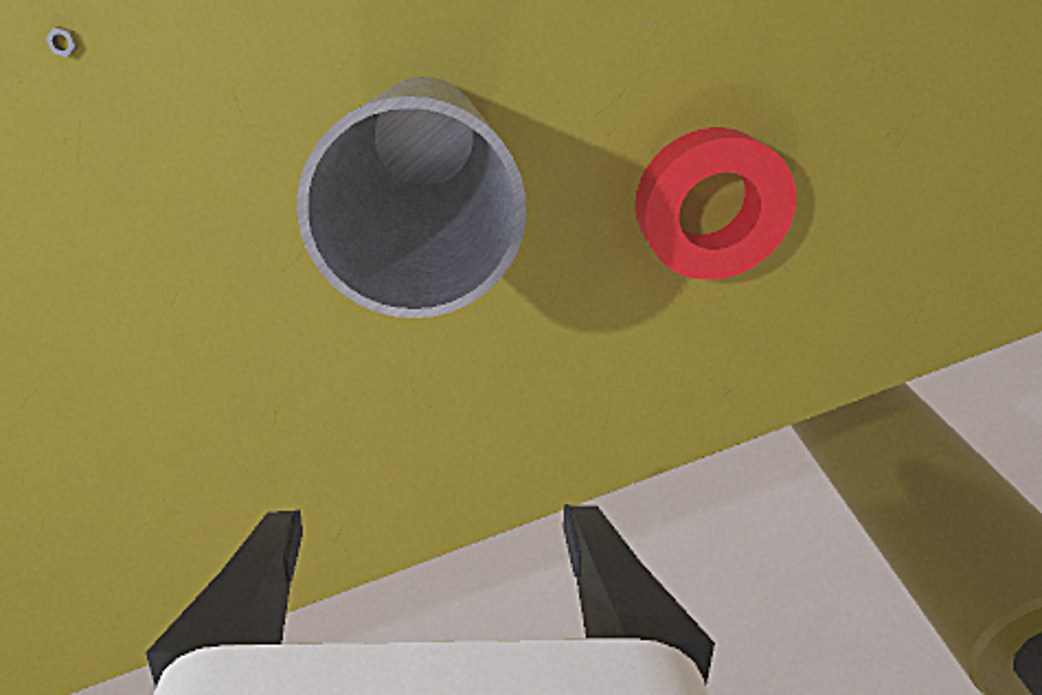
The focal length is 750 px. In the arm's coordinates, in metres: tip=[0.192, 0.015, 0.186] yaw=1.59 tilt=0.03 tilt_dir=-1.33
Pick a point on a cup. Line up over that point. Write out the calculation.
Cup: pixel (413, 202)
Going straight down, the gripper lands at: (442, 251)
Gap right in the picture ≈ -0.010 m
Gap up in the picture ≈ 0.028 m
Picture right, in the arm's axes = (cos(yaw), sin(yaw)) = (cos(1.59), sin(1.59)) = (-0.019, 1.000)
Picture up, in the arm's axes = (-sin(yaw), cos(yaw)) = (-1.000, -0.019)
Move = gap right × picture right + gap up × picture up = -0.010 × (-0.019, 1.000) + 0.028 × (-1.000, -0.019) = (-0.028, -0.011) m
Goal = tip + move = (0.192, 0.015) + (-0.028, -0.011) = (0.164, 0.004) m
Distance to move = √((-0.028)² + (-0.011)²) = 0.030 m
Lined up before the move (within 0.02 m)? 0.030 ≥ 0.02, so no
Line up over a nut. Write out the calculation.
Nut: pixel (55, 42)
Going straight down, the gripper lands at: (442, 251)
Gap right in the picture ≈ -0.149 m
Gap up in the picture ≈ 0.090 m
Picture right, in the arm's axes = (cos(yaw), sin(yaw)) = (cos(1.59), sin(1.59)) = (-0.019, 1.000)
Picture up, in the arm's axes = (-sin(yaw), cos(yaw)) = (-1.000, -0.019)
Move = gap right × picture right + gap up × picture up = -0.149 × (-0.019, 1.000) + 0.090 × (-1.000, -0.019) = (-0.087, -0.151) m
Goal = tip + move = (0.192, 0.015) + (-0.087, -0.151) = (0.105, -0.136) m
Distance to move = √((-0.087)² + (-0.151)²) = 0.174 m
Lined up before the move (within 0.02 m)? 0.174 ≥ 0.02, so no
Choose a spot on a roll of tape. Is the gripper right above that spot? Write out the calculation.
Roll of tape: pixel (738, 235)
Going straight down, the gripper lands at: (442, 251)
Gap right in the picture ≈ 0.122 m
Gap up in the picture ≈ 0.009 m
Picture right, in the arm's axes = (cos(yaw), sin(yaw)) = (cos(1.59), sin(1.59)) = (-0.019, 1.000)
Picture up, in the arm's axes = (-sin(yaw), cos(yaw)) = (-1.000, -0.019)
Move = gap right × picture right + gap up × picture up = 0.122 × (-0.019, 1.000) + 0.009 × (-1.000, -0.019) = (-0.011, 0.122) m
Goal = tip + move = (0.192, 0.015) + (-0.011, 0.122) = (0.181, 0.137) m
Distance to move = √((-0.011)² + 0.122²) = 0.122 m
Lined up (within 0.02 m)? 0.122 ≥ 0.02, so no
